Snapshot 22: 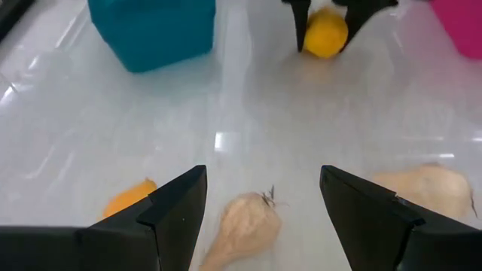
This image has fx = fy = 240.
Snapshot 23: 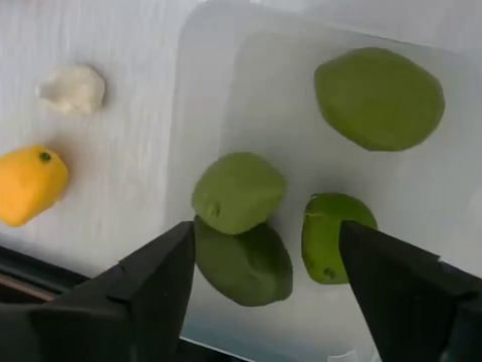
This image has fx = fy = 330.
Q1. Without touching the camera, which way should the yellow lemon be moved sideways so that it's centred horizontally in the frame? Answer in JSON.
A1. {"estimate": "right"}

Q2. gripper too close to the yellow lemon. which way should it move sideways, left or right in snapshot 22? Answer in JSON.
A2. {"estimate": "left"}

